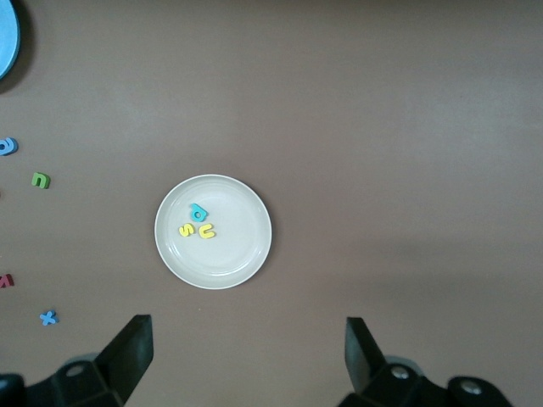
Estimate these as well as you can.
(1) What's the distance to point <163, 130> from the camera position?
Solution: 55.8 cm
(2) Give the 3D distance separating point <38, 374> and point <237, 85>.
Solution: 65.4 cm
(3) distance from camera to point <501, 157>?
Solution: 55.3 cm
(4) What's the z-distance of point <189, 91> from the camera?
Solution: 54.9 cm
